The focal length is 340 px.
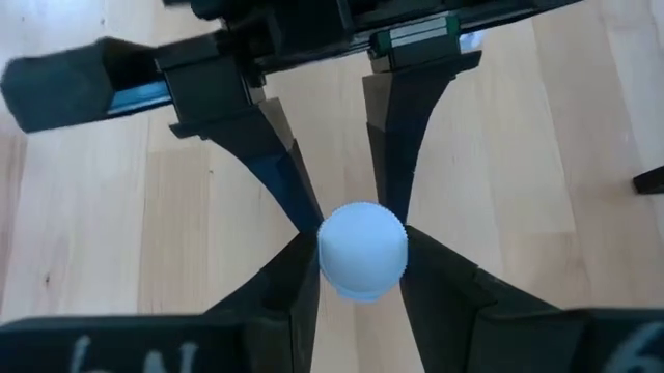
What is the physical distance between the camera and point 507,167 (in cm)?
21.6

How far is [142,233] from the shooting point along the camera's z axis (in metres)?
0.228

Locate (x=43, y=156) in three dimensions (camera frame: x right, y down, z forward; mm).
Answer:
(-219, -20, 250)

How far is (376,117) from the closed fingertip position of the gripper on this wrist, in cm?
4.8

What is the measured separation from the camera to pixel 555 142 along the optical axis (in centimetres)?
21.6

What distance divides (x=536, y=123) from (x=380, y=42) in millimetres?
168

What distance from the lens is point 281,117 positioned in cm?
13.4

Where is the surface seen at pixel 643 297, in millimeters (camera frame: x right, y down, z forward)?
(180, 66, 191)

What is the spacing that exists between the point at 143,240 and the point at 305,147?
0.420 feet

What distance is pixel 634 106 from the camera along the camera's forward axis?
217mm

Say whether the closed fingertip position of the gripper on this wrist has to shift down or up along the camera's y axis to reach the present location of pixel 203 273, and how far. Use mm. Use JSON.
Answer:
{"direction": "down", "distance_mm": 40}

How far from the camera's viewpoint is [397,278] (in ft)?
0.300

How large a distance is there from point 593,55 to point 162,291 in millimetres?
333

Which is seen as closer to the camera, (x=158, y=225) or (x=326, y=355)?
(x=326, y=355)

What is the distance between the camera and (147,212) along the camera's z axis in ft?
0.760

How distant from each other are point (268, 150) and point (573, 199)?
0.647 feet

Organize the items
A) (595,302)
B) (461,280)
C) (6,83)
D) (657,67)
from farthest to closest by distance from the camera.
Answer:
(657,67), (595,302), (6,83), (461,280)

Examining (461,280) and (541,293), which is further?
(541,293)

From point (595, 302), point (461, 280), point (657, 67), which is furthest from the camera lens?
point (657, 67)

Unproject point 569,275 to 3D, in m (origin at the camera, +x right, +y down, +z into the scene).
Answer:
(0.142, 0.055, 0.198)

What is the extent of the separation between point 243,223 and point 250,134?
0.125 m

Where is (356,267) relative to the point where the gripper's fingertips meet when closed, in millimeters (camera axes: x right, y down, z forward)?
(-4, 5, -18)

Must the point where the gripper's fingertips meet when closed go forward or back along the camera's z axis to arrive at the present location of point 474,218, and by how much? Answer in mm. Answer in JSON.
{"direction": "forward", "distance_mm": 101}

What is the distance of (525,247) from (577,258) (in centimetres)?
3.0

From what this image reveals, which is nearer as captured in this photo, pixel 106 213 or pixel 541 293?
pixel 541 293

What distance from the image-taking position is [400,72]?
10.3cm

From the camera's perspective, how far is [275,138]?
0.113 m
